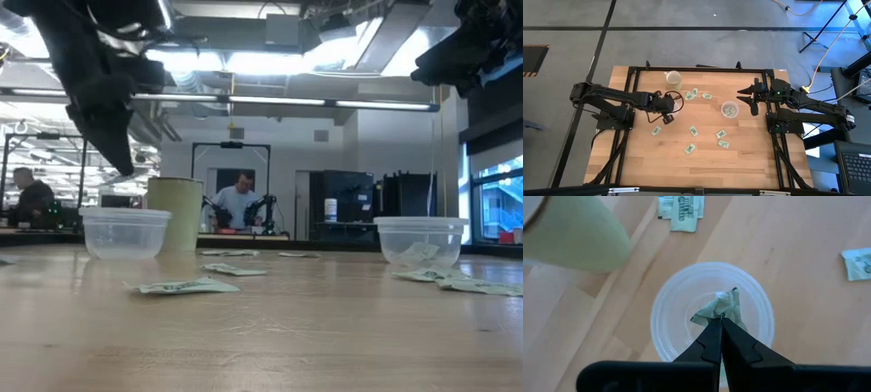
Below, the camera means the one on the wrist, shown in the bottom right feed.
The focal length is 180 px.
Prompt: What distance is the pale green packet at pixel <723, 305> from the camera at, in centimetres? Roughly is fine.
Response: 11 cm.

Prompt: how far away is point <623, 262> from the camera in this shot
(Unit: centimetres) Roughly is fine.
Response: 23 cm.

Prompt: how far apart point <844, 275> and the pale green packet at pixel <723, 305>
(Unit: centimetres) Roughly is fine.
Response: 17 cm.

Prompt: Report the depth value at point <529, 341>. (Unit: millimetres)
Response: 233 mm.

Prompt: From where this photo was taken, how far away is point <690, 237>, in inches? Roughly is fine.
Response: 9 in.

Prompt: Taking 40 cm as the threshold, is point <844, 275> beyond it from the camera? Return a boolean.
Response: False

